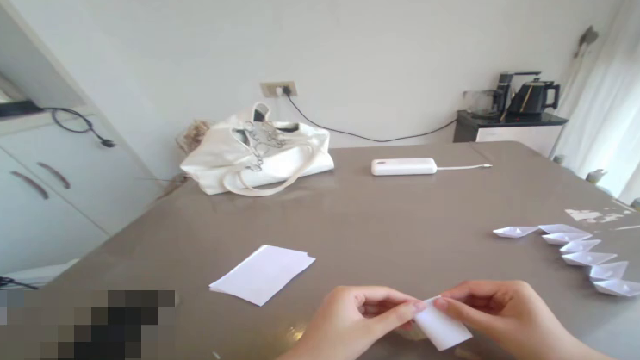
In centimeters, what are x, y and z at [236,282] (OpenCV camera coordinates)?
(-10.6, 17.3, 35.0)

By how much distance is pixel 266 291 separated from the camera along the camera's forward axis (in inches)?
12.72

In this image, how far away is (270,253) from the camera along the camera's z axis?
15.79 inches

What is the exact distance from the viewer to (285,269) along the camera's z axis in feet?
1.178

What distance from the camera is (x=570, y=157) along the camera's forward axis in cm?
122.6

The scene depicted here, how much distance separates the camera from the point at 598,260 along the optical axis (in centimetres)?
26.1

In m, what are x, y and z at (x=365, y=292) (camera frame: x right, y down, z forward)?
(0.036, 0.128, 0.214)

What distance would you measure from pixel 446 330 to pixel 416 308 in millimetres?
33

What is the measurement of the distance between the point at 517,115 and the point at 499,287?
135.9 centimetres

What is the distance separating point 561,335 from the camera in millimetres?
143

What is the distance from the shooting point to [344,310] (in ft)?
0.658

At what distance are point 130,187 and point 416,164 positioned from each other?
1.110m

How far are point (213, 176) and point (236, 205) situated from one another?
8.7 centimetres

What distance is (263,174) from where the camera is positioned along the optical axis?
2.108 ft

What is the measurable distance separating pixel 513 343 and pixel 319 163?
22.82 inches

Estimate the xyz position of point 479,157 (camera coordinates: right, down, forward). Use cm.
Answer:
(40.3, -8.1, 66.6)

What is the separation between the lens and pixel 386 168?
63.5 cm
